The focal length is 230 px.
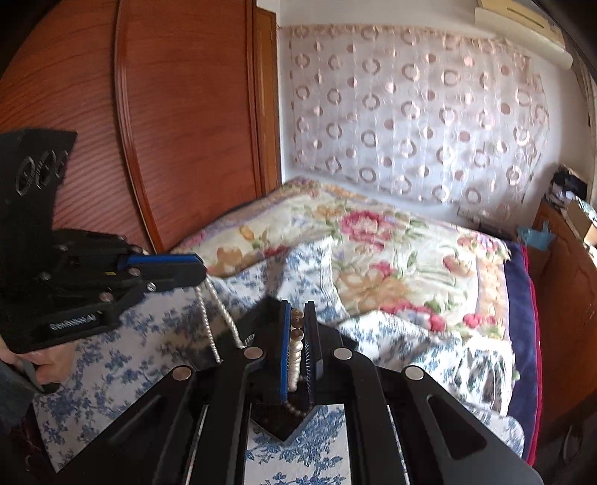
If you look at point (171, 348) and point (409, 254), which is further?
point (409, 254)

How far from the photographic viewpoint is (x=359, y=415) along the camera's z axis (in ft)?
0.170

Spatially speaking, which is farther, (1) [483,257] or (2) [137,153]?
(1) [483,257]

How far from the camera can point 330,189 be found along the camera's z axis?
1.322 metres

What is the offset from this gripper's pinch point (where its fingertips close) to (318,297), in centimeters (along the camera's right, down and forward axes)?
(6.1, 9.5, 52.2)

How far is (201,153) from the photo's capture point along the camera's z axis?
924 mm

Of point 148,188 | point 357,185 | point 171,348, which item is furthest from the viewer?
point 357,185

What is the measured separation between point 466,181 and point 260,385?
6.562ft

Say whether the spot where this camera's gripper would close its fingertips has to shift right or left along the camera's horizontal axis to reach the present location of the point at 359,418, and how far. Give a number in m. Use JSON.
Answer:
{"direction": "right", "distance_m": 0.017}

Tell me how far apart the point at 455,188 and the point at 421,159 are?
0.374 metres

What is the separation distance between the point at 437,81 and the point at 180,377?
199.2 cm

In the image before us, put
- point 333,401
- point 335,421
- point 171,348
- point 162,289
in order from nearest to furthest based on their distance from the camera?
1. point 333,401
2. point 162,289
3. point 335,421
4. point 171,348

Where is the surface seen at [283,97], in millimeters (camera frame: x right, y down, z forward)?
(-137, -1485, 1850)

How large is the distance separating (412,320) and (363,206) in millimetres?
755

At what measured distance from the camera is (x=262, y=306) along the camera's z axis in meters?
0.274

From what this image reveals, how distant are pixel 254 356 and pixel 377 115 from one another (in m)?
1.967

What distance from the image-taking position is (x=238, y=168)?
1154mm

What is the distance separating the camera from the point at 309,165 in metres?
2.138

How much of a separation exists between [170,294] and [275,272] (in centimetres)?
41.6

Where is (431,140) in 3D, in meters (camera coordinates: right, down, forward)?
(1.041, -0.862, 1.416)

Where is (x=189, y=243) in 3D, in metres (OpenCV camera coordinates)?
(-0.434, -0.033, 0.854)

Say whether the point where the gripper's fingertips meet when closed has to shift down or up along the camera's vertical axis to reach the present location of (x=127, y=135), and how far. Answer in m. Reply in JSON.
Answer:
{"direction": "up", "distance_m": 0.456}

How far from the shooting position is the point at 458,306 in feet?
2.061

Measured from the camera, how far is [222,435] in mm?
43

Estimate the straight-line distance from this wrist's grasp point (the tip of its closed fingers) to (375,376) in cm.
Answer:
6.8

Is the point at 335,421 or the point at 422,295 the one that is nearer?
the point at 335,421

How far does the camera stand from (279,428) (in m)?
0.154
